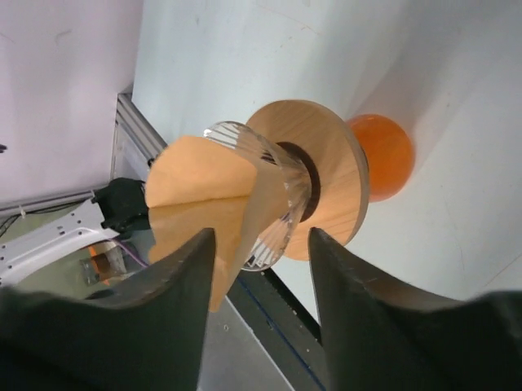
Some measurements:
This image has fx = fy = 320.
The approach-axis offset between the TCP and the thin light-brown paper coffee filter at (201, 186) is 1.0 in.
The lateral offset of the thin light-brown paper coffee filter at (201, 186) from the gripper fingertips is 1.2 in to the left.
To be level with the wooden disc at (305, 124), the gripper must still advance 3.6 in.
Centering the tool tip on the wooden disc at (305, 124) calls for a sideways translation of 1.1 in to the right.
